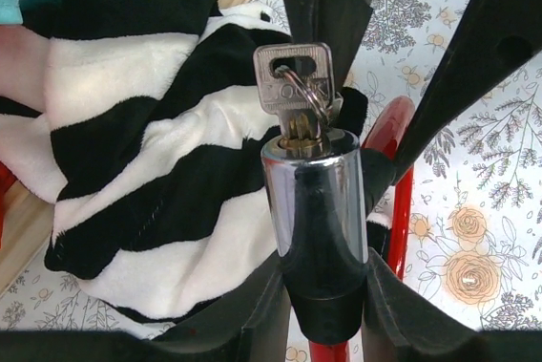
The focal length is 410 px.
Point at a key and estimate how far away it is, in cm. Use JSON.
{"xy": [296, 90], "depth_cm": 9.7}
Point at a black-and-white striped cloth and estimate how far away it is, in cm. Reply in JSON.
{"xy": [107, 102], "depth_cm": 25.6}
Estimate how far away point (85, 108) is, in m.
0.255
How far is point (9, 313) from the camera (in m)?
0.327
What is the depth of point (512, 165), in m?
0.334
